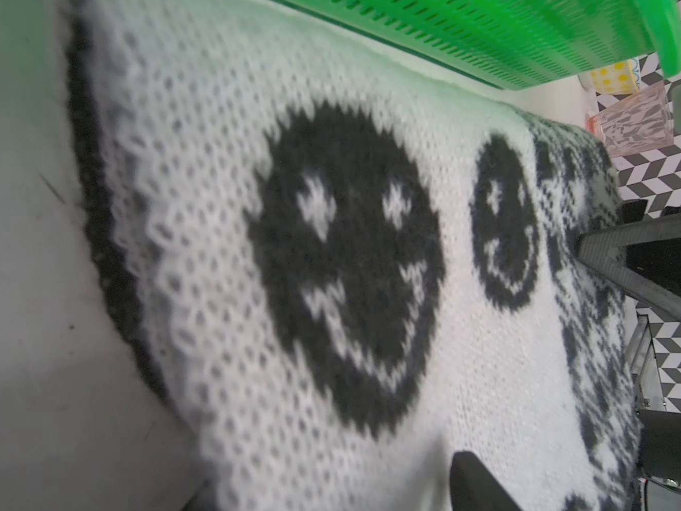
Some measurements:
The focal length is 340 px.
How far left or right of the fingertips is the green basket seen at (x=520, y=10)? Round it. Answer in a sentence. My estimate is 9 cm right.
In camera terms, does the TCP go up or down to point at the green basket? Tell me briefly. Up in the wrist-cam view.
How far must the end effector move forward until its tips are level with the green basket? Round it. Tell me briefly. Looks like 12 cm.
